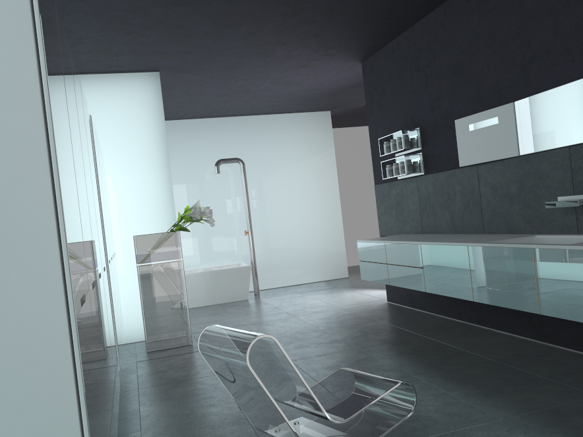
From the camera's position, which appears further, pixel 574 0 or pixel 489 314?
pixel 489 314

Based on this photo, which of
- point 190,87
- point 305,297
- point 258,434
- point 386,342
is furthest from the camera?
point 305,297

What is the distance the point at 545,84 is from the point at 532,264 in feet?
5.87

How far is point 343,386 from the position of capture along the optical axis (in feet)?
13.3

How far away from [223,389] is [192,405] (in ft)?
1.48

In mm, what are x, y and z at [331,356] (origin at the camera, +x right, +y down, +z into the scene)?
(420, 1459, 6135)

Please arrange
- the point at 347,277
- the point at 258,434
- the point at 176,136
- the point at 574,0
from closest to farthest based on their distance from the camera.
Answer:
the point at 258,434
the point at 574,0
the point at 176,136
the point at 347,277

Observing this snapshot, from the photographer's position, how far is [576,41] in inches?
194

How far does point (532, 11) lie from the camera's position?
540cm

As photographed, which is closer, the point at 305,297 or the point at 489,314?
the point at 489,314

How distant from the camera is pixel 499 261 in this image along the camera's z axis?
5.05m

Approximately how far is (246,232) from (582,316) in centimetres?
819

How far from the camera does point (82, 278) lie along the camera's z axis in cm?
230

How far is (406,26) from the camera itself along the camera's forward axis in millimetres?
7545

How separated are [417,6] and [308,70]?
108 inches

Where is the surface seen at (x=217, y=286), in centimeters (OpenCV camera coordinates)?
(-141, 130, 1116)

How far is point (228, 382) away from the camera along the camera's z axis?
12.2ft

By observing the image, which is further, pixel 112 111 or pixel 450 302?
pixel 112 111

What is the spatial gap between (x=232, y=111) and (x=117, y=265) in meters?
4.98

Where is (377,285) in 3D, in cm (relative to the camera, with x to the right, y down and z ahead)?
(166, 130, 1126)

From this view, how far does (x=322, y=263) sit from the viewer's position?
13.0 metres

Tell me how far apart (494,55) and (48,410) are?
5521mm

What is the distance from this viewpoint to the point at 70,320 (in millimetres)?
1970
